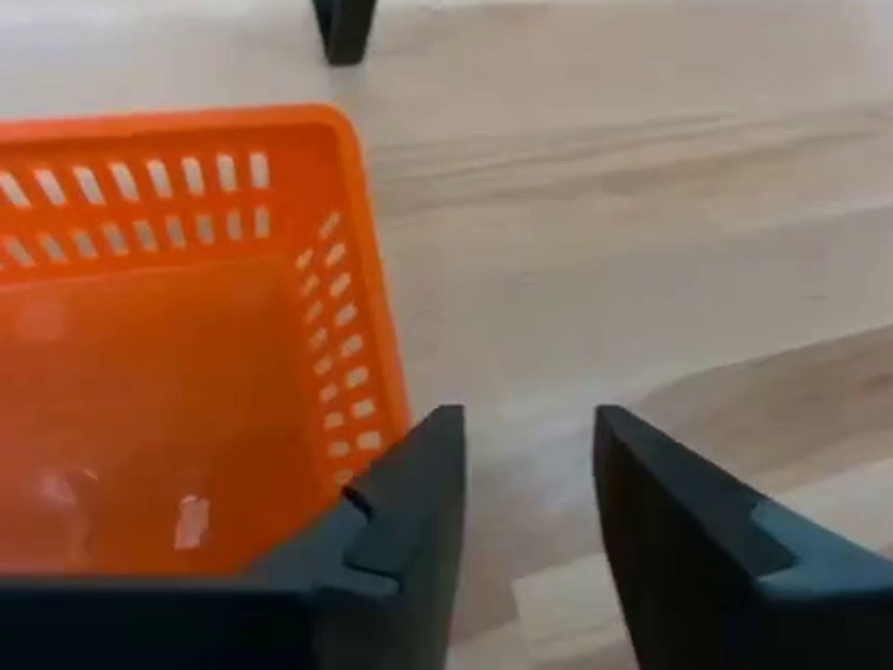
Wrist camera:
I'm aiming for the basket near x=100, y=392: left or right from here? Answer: Looks like left.
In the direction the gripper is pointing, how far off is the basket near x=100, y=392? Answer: 5.7 cm ahead.
